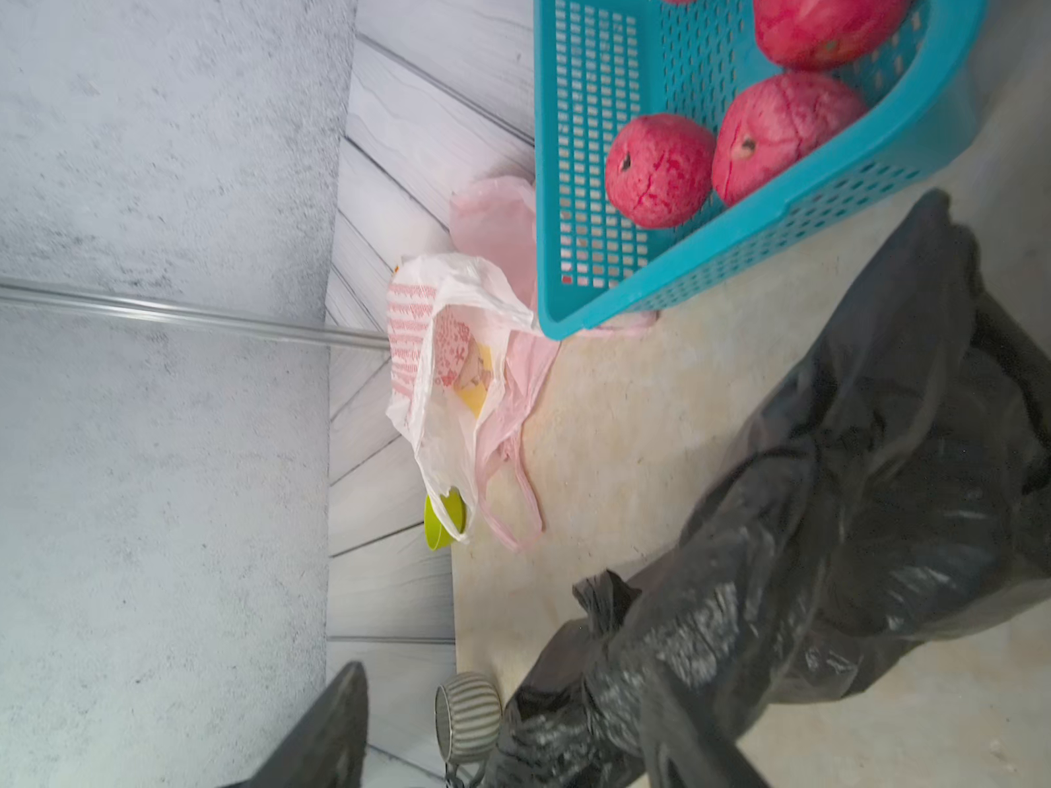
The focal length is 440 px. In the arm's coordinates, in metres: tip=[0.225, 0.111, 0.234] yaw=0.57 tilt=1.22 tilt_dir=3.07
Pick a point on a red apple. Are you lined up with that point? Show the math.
Red apple: at (662, 148)
Going straight down, the gripper lands at: (993, 579)
Offset right in the image ≈ -0.107 m
Offset up in the image ≈ 0.235 m
Image right, in the arm's axes = (cos(yaw), sin(yaw)) = (cos(0.57), sin(0.57)) = (0.842, 0.540)
Image up, in the arm's axes = (-sin(yaw), cos(yaw)) = (-0.540, 0.842)
Move = offset right × image right + offset up × image up = -0.107 × (0.842, 0.540) + 0.235 × (-0.540, 0.842) = (-0.217, 0.140) m
New position = tip + move = (0.225, 0.111) + (-0.217, 0.140) = (0.008, 0.251) m
Length of the move = √((-0.217)² + 0.140²) = 0.258 m
Lined up (within 0.02 m)? 0.258 ≥ 0.02, so no
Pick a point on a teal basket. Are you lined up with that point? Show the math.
Teal basket: at (631, 55)
Going straight down, the gripper lands at: (993, 579)
Offset right in the image ≈ -0.168 m
Offset up in the image ≈ 0.366 m
Image right, in the arm's axes = (cos(yaw), sin(yaw)) = (cos(0.57), sin(0.57)) = (0.842, 0.540)
Image up, in the arm's axes = (-sin(yaw), cos(yaw)) = (-0.540, 0.842)
Move = offset right × image right + offset up × image up = -0.168 × (0.842, 0.540) + 0.366 × (-0.540, 0.842) = (-0.339, 0.217) m
New position = tip + move = (0.225, 0.111) + (-0.339, 0.217) = (-0.114, 0.328) m
Length of the move = √((-0.339)² + 0.217²) = 0.403 m
Lined up (within 0.02 m)? 0.403 ≥ 0.02, so no
